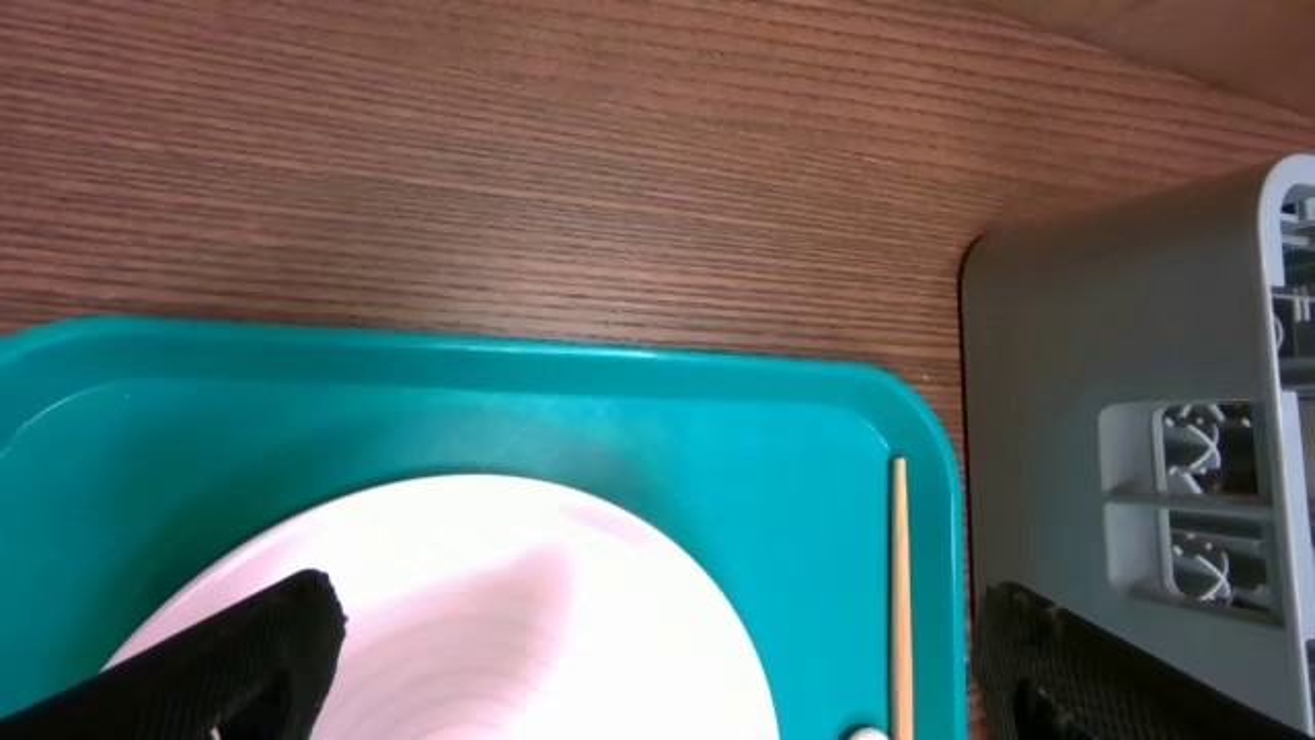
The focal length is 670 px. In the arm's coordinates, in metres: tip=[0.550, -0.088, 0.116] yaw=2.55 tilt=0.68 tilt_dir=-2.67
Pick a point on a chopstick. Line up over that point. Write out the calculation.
Chopstick: at (900, 599)
Going straight down, the gripper lands at: (524, 530)
Offset right in the image ~ 0.141 m
Offset up in the image ~ -0.031 m
Image right, in the arm's axes = (cos(yaw), sin(yaw)) = (cos(2.55), sin(2.55)) = (-0.830, 0.558)
Image up, in the arm's axes = (-sin(yaw), cos(yaw)) = (-0.558, -0.830)
Move = offset right * image right + offset up * image up = 0.141 * (-0.830, 0.558) + (-0.031) * (-0.558, -0.830) = (-0.100, 0.104) m
Target = tip + move = (0.550, -0.088) + (-0.100, 0.104) = (0.450, 0.016) m
Distance to move = sqrt((-0.100)**2 + 0.104**2) = 0.144 m
Lined up to begin with (within 0.02 m)? 0.144 >= 0.02, so no
